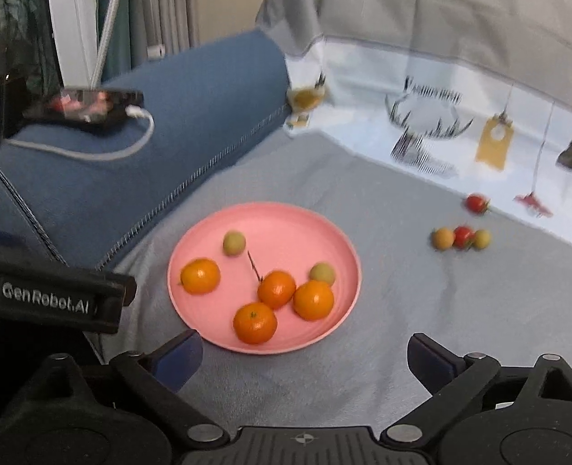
Along the camera's viewing axis, the point at (256, 399) is 0.27m out.
Along the camera's viewing axis, the point at (295, 22) is 0.60m out.
Along the camera's viewing axis, the point at (248, 378) is 0.28m out.
Along the camera's viewing axis, the point at (424, 147) is 0.57m out.
Along the camera's viewing axis, the point at (541, 301) is 0.34m out.
Along the camera's viewing axis, the point at (477, 261) is 0.39m out.
In this image, the depth of the point at (525, 152) is roughly 0.53m.
The point at (477, 261) lies at a distance from the point at (256, 399) of about 0.32m.
